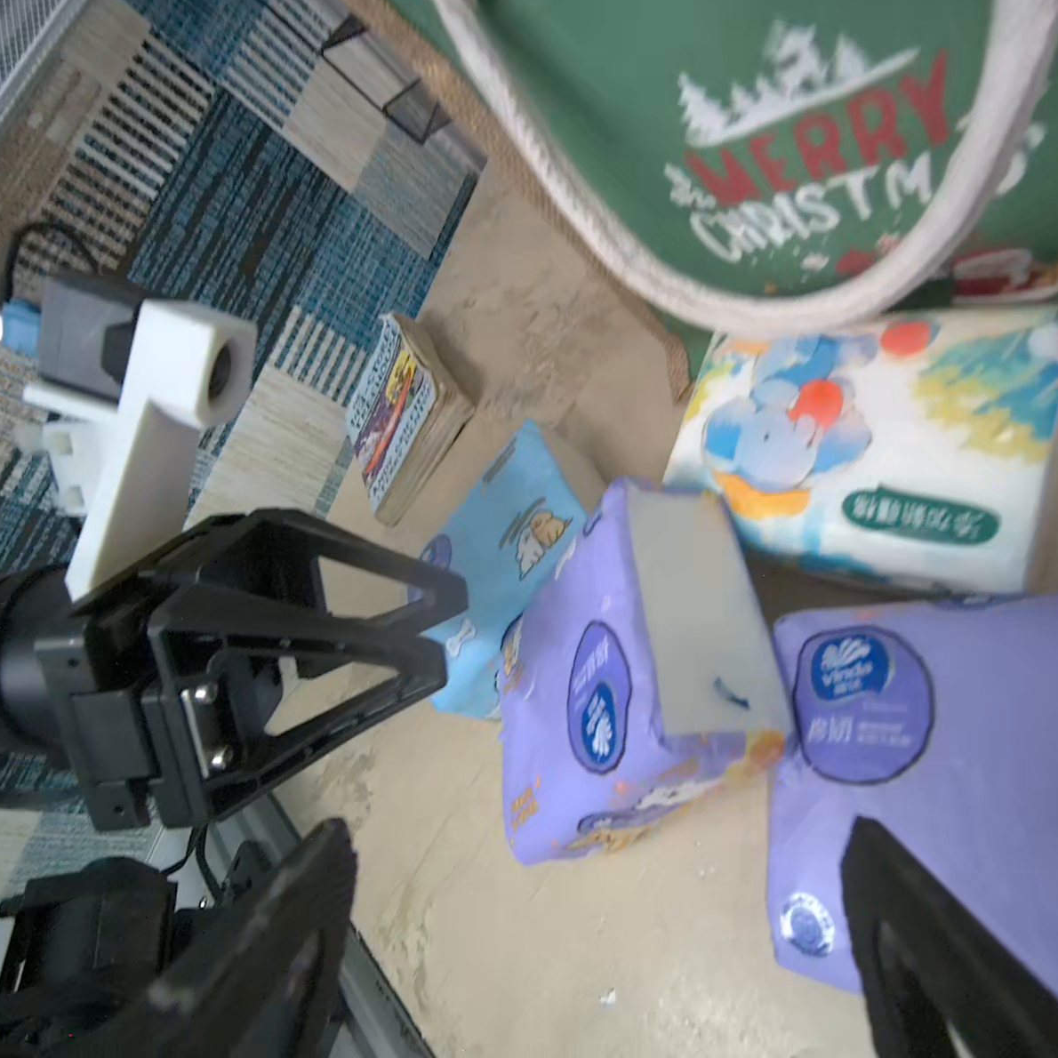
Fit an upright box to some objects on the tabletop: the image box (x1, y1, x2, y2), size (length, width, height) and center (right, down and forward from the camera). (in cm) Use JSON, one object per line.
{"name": "purple tissue pack", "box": [499, 479, 791, 865], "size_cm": [13.0, 9.7, 10.3], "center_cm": [4.2, 6.3, 24.4]}

